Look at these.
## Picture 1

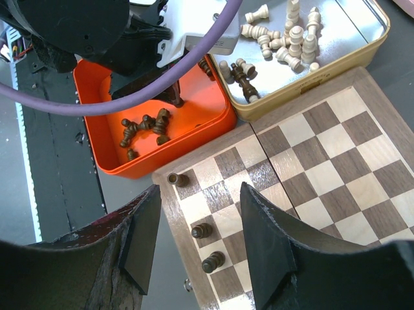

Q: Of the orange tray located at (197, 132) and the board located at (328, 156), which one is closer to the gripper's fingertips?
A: orange tray
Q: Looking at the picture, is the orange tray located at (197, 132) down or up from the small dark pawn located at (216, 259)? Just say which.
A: up
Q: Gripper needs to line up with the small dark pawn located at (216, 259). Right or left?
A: right
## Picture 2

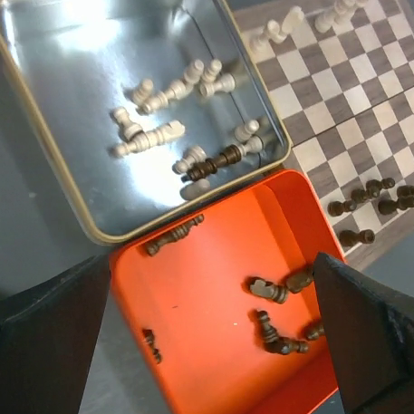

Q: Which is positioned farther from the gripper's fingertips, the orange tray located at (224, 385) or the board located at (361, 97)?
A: board
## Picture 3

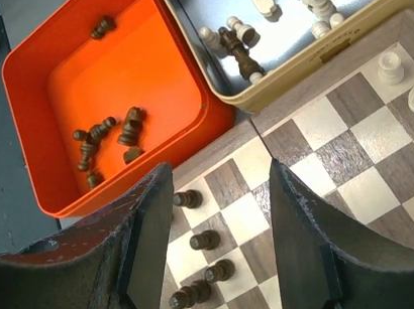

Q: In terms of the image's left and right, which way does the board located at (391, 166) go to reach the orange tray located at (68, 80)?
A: left
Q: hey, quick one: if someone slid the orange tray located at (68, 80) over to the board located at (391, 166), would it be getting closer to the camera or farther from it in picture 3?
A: closer
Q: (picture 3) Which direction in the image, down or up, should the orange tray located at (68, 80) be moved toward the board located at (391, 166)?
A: down
